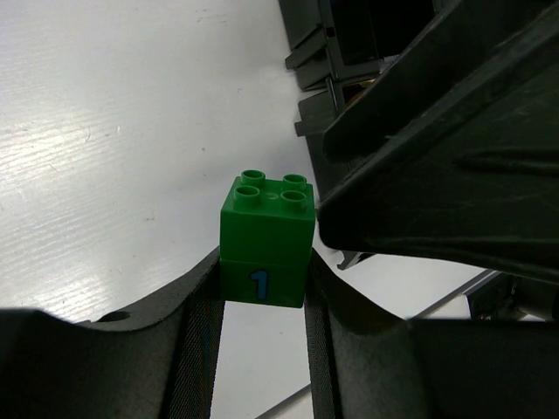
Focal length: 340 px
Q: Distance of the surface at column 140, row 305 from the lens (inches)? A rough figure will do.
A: Roughly 3 in.
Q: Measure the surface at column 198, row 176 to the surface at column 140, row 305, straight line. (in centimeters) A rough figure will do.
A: Roughly 23 cm.
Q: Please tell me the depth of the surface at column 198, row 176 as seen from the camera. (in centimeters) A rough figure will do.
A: Roughly 30 cm.
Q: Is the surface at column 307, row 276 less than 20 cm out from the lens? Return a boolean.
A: True
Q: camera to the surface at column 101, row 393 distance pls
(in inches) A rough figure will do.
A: Roughly 2 in.
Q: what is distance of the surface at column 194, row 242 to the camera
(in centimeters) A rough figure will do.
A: Roughly 31 cm.
